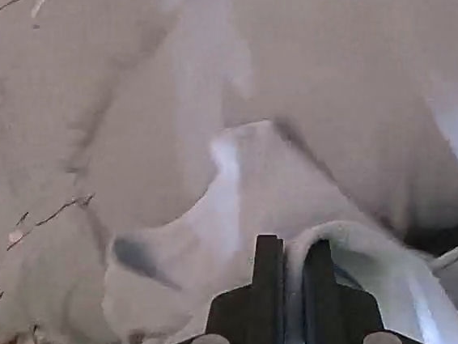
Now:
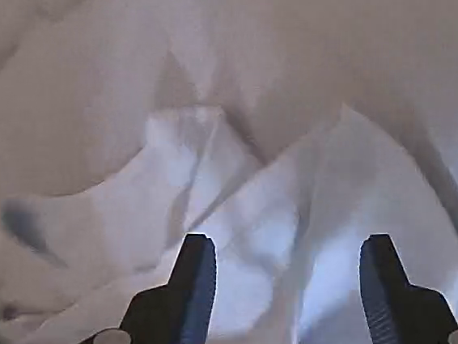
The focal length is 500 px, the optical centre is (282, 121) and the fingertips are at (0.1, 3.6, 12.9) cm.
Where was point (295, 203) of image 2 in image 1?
[345, 196]
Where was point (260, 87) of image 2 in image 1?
[302, 93]
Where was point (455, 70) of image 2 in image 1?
out of view
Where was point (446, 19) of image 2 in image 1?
out of view
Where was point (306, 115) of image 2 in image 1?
[342, 111]
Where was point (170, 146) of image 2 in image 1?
[235, 161]
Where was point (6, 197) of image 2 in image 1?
[117, 235]
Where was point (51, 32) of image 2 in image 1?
[135, 82]
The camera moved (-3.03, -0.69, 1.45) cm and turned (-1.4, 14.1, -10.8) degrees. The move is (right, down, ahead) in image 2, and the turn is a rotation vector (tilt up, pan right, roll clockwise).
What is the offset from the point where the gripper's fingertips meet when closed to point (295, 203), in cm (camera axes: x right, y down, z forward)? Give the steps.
Match in image 1: (345, 196)
Lens distortion: small
Corrected for the turn = (345, 196) rotated by (1.4, -14.1, 10.8) degrees = (208, 183)
Disparity in x = 208 − 295 = -87 px
Pixels from centre = 208 − 282 = -74 px
Depth = (focal length × move right − pixels from centre × move ahead) ÷ disparity = (500 × (-3.03) − (-74) × 1.45) ÷ (-87) = (-1515 − (-107.3)) ÷ (-87) = -1407.7 ÷ (-87) = 16.2 cm
Right of the camera = (x − centre x) × depth ÷ focal length = (295 − 282) × 16.2 ÷ 500 = 0.4 cm
Down from the camera = (y − centre y) × depth ÷ focal length = (203 − 121) × 16.2 ÷ 500 = 2.7 cm
Offset = (right, down, depth) − fingertips = (0.4, 2.7, 16.2) − (0.1, 3.6, 12.9) = (0.3, -0.9, 3.3) cm
Between the fingers? no
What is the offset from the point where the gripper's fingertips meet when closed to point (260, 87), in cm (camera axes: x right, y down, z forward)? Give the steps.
Match in image 1: (302, 93)
Lens distortion: small
Corrected for the turn = (302, 93) rotated by (1.4, -14.1, 10.8) degrees = (184, 73)
Disparity in x = 184 − 260 = -76 px
Pixels from centre = 184 − 282 = -98 px
Depth = (focal length × move right − pixels from centre × move ahead) ÷ disparity = (500 × (-3.03) − (-98) × 1.45) ÷ (-76) = (-1515 − (-142.1)) ÷ (-76) = -1372.9 ÷ (-76) = 18.1 cm
Right of the camera = (x − centre x) × depth ÷ focal length = (260 − 282) × 18.1 ÷ 500 = -0.8 cm
Down from the camera = (y − centre y) × depth ÷ focal length = (87 − 121) × 18.1 ÷ 500 = -1.2 cm
Offset = (right, down, depth) − fingertips = (-0.8, -1.2, 18.1) − (0.1, 3.6, 12.9) = (-0.9, -4.8, 5.2) cm
Between the fingers? no
